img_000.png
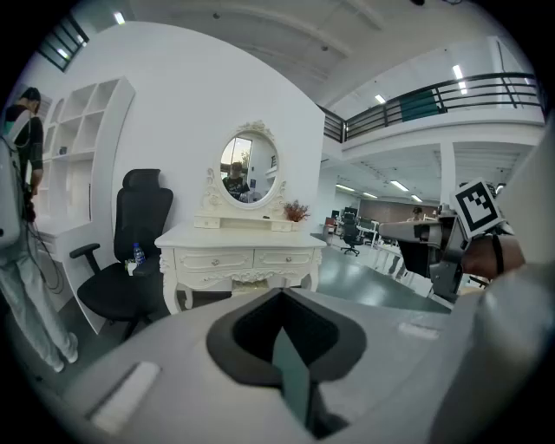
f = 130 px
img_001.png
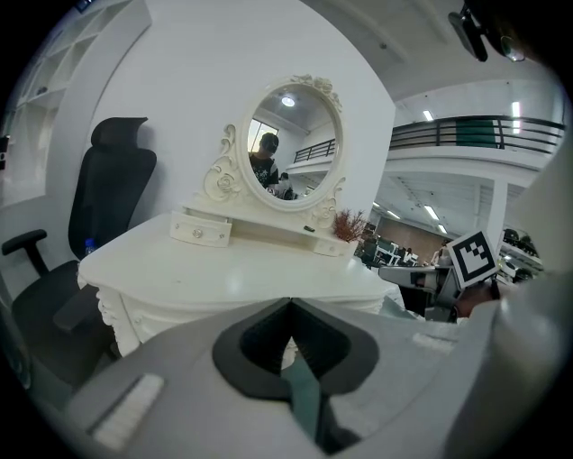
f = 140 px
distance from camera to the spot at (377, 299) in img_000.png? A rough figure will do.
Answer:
1.5 metres
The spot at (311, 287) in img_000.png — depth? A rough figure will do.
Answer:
0.9 metres
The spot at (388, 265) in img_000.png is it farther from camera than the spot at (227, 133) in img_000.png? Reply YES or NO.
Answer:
YES
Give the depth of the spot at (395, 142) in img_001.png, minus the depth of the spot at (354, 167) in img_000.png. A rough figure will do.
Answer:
-1.2 metres
